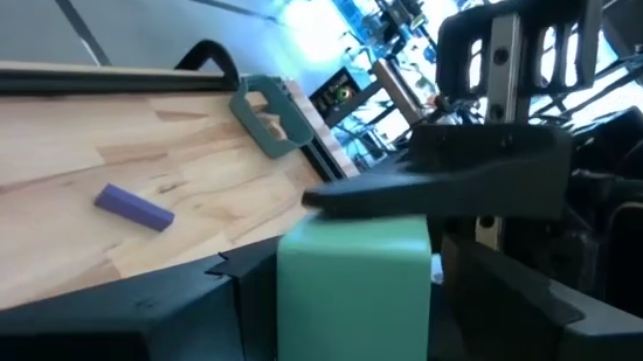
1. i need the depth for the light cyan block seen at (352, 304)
around 8.2 centimeters
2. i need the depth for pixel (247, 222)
around 56.1 centimeters
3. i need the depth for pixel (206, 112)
around 63.0 centimeters
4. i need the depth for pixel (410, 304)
around 8.0 centimeters
